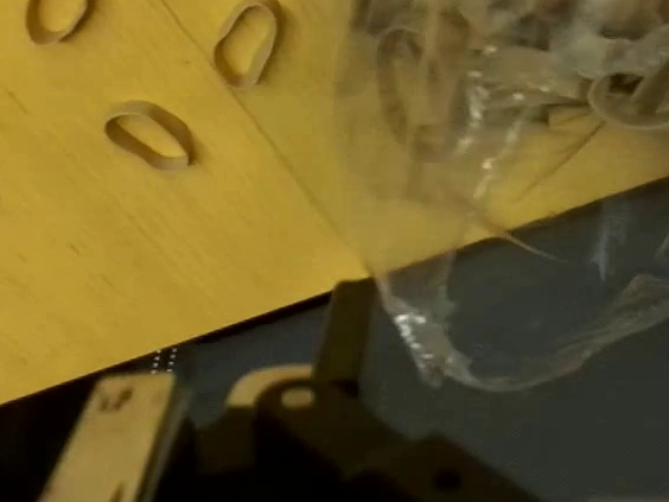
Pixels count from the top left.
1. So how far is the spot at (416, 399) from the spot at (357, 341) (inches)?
Straight line: 17.7 in.
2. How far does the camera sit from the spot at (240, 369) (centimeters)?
67.0 cm from the camera.
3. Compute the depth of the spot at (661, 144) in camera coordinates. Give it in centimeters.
Estimated at 48.0 cm.
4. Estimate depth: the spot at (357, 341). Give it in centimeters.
Close to 13.6 cm.
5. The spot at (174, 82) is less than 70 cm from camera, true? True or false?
true
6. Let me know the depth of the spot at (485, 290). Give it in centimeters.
I'd say 57.7 cm.
